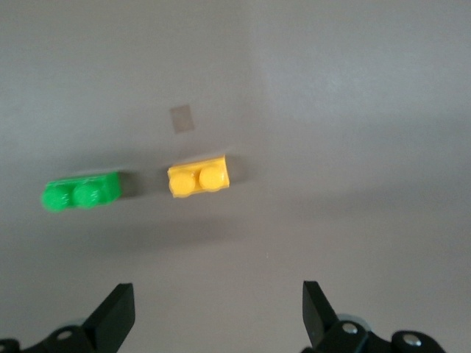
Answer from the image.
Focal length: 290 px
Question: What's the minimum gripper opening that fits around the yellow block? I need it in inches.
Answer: Approximately 1.4 inches.

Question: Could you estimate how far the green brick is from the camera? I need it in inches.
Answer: About 11.7 inches from the camera.

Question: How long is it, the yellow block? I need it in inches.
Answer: Best guess, 2.4 inches.

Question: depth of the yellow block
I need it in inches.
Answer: 11.6 inches from the camera.

